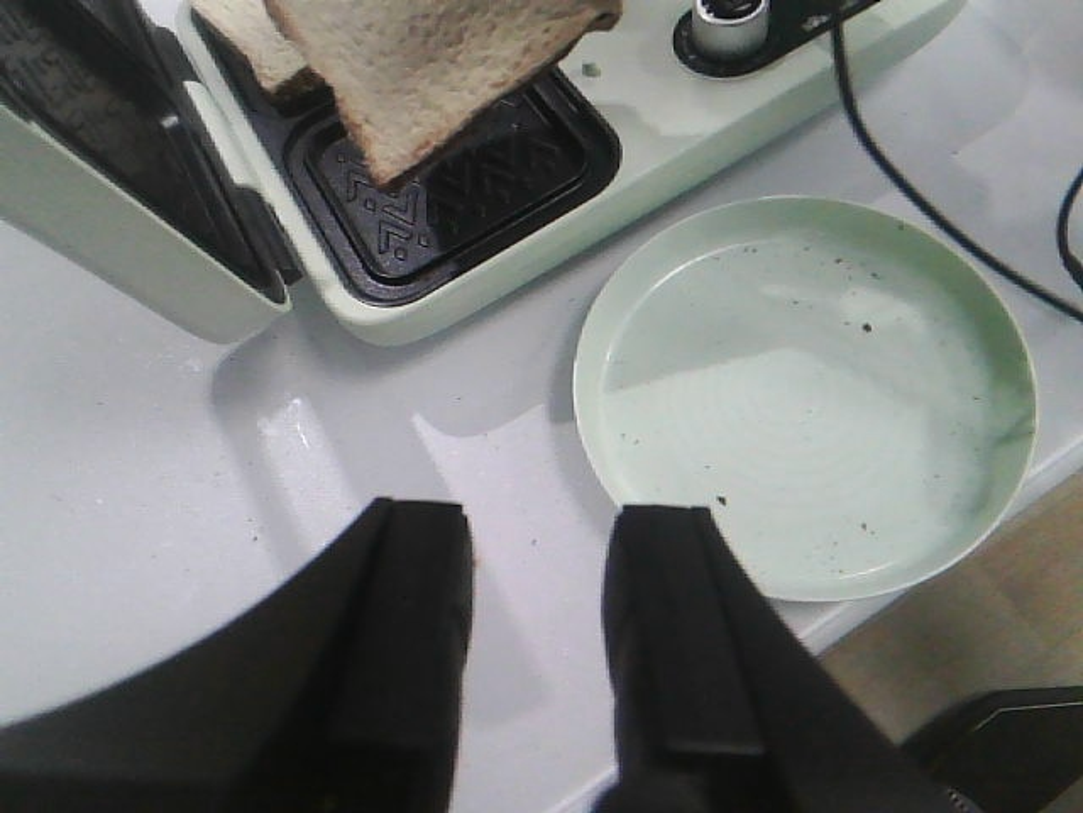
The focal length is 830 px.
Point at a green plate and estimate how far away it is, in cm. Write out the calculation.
Pixel: (811, 390)
Edge pixels: (613, 275), (1008, 509)
Apparent size = √((1008 - 613)² + (509 - 275)²) = 459 px
True size ≈ 18.5 cm
Depth = focal length × true size / apparent size = 830 × 18.5 / 459 = 33.5 cm
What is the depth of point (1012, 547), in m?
1.083
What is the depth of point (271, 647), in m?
0.074
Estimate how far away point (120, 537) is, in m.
0.385
